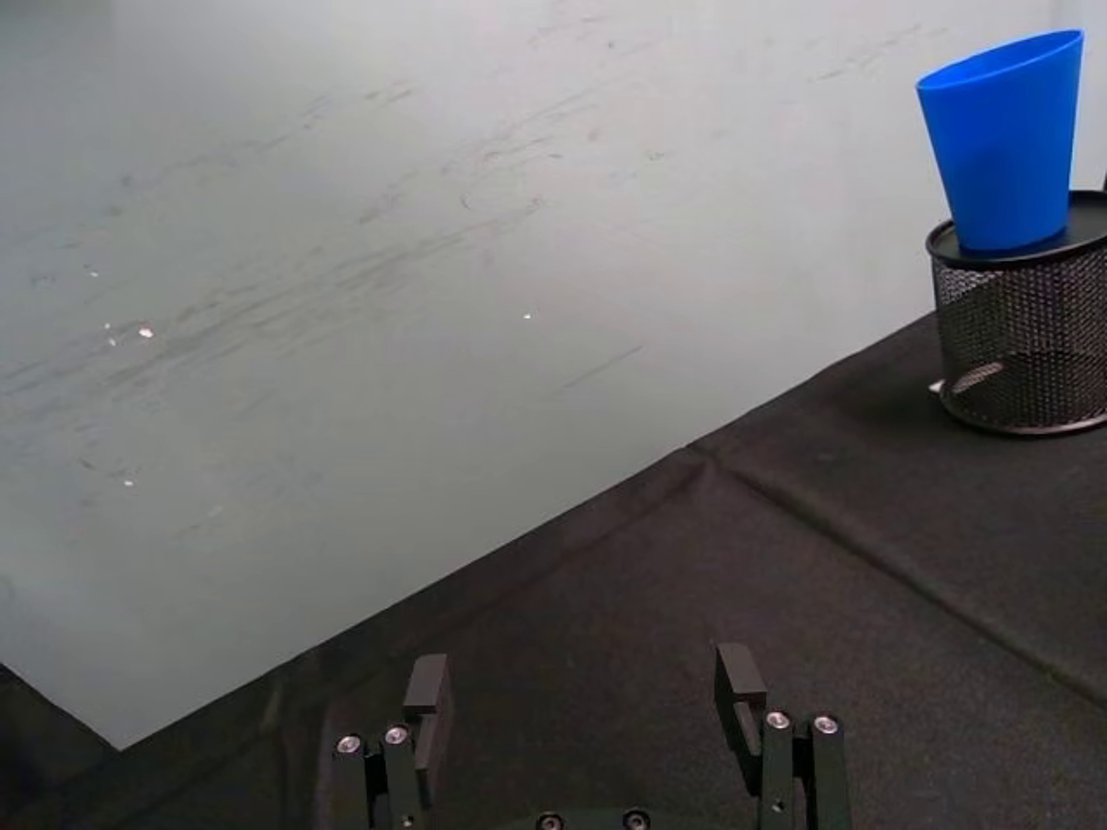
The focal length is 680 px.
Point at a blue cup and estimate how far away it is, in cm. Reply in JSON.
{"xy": [1000, 104], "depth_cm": 28.6}
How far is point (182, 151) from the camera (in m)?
0.57
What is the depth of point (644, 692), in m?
0.29
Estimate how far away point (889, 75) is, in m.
0.77
